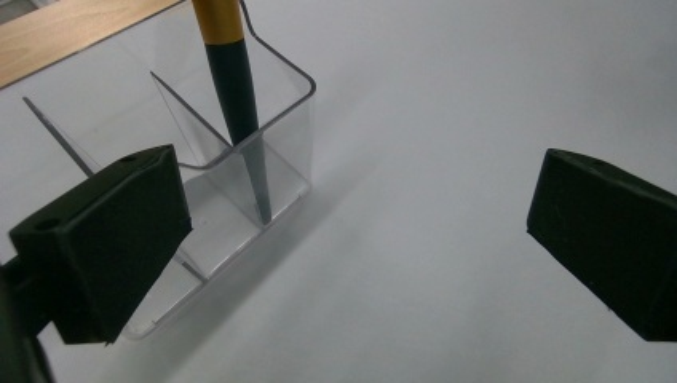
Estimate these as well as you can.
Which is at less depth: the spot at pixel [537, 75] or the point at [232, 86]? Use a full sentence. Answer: Out of the spot at pixel [537, 75] and the point at [232, 86], closest to the camera is the point at [232, 86].
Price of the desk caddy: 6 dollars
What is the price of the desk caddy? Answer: 6 dollars
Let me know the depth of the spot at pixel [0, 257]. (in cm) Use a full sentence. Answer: The depth at the spot at pixel [0, 257] is 19 cm.
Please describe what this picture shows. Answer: Two black gripper fingers are spread open above a white surface, with a divided transparent container on the left that has a long yellow and dark object standing in it.
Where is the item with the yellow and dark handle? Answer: In the clear plastic organizer
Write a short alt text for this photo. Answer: A clear plastic organizer holding a yellow and dark stick-like item sits on a white surface between black gripper fingers.
